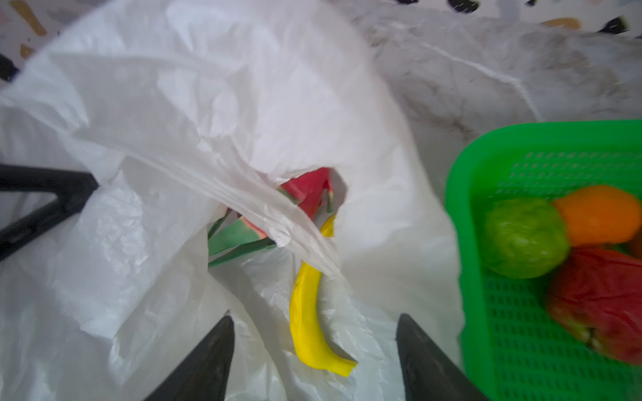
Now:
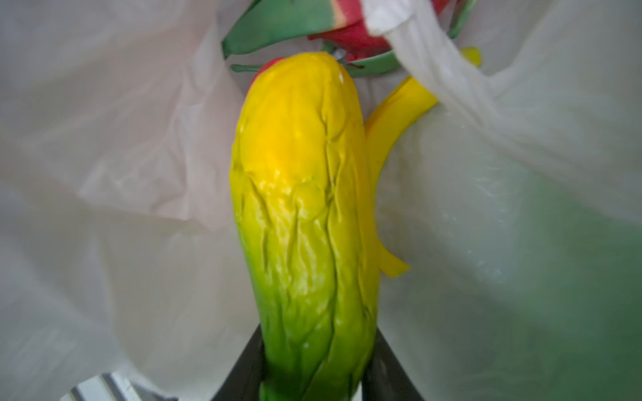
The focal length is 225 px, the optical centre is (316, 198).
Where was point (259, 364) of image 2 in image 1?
on the gripper
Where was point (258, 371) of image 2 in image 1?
on the gripper
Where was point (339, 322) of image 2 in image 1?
out of view
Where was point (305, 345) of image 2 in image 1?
out of view
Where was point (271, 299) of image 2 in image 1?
out of view
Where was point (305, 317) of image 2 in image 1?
out of view
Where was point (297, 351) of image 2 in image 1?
out of view
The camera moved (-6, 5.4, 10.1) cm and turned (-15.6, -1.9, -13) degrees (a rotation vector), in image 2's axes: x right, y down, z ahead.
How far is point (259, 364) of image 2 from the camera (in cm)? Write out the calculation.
Match in image 1: it moves with the camera, so can't triangulate
Estimated depth ≈ 6.8 cm
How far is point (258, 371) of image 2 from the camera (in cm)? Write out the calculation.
Match in image 1: it moves with the camera, so can't triangulate
Estimated depth ≈ 6.5 cm
